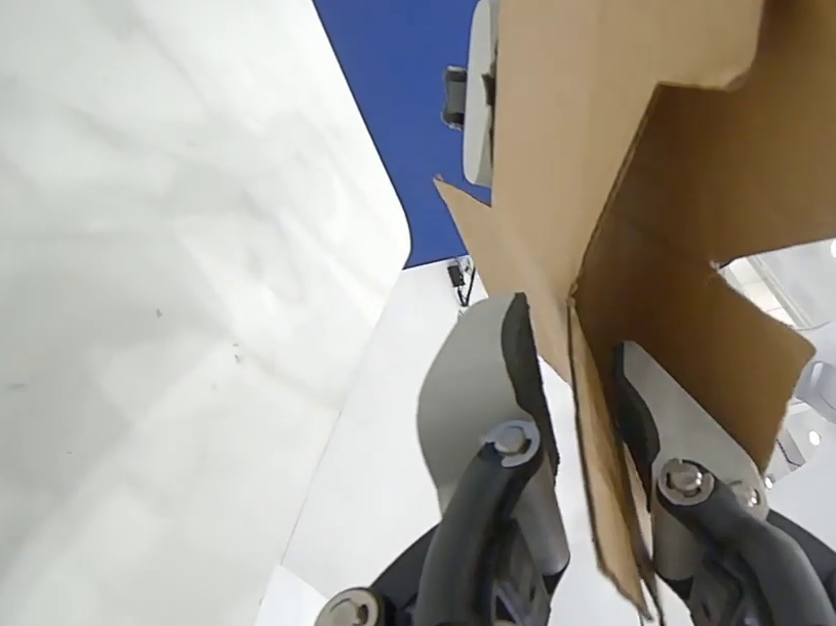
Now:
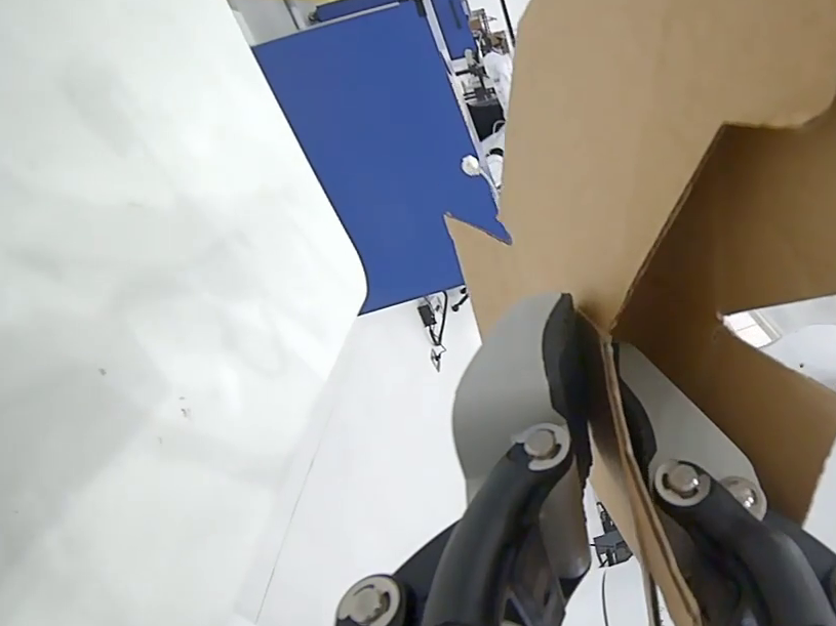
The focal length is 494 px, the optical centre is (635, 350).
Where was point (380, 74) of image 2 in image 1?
[428, 25]
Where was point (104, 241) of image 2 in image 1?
[162, 177]
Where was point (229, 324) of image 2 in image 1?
[281, 271]
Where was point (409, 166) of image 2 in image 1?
hidden
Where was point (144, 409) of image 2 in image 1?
[197, 351]
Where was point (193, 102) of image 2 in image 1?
[251, 40]
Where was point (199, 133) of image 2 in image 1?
[256, 73]
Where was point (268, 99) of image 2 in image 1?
[323, 43]
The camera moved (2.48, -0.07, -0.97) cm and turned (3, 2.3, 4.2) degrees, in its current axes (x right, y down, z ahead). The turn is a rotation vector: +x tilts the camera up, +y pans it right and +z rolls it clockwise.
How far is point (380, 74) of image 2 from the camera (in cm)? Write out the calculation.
Match in image 1: (428, 25)
Lens distortion: too large to triangulate
Depth by eye ≈ 95.5 cm
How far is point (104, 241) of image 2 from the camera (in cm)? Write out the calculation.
Match in image 1: (162, 177)
Lens distortion: too large to triangulate
Depth by eye ≈ 25.9 cm
